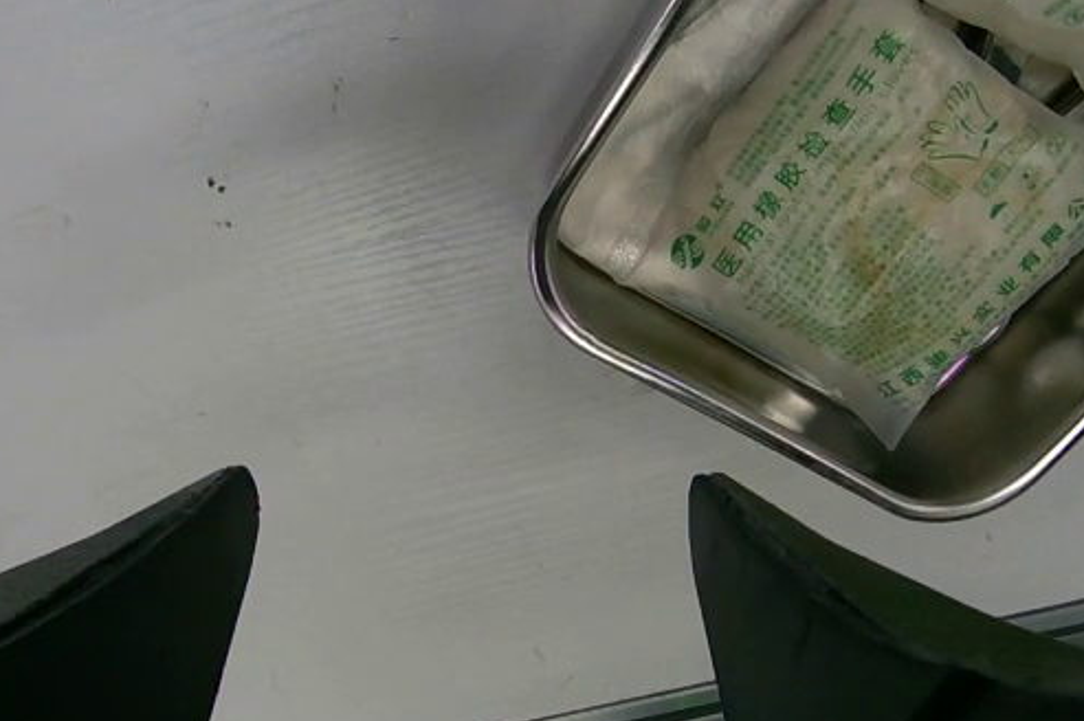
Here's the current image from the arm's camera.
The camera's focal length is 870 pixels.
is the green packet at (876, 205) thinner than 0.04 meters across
no

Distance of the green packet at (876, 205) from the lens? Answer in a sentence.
The green packet at (876, 205) is at a depth of 211 millimeters.

